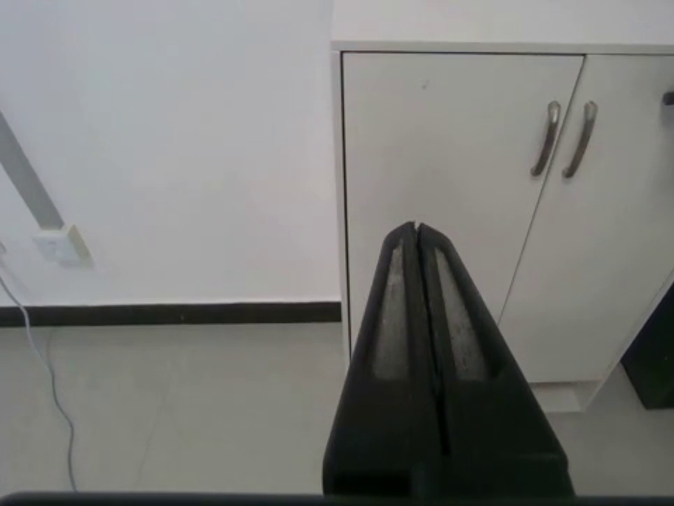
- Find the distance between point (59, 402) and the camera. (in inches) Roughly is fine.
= 46
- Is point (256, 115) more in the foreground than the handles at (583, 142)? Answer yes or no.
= No
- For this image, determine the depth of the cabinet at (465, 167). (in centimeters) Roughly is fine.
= 59
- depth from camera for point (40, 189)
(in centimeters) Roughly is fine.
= 102
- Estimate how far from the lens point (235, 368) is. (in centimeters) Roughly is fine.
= 122
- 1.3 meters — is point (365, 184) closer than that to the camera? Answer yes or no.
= Yes
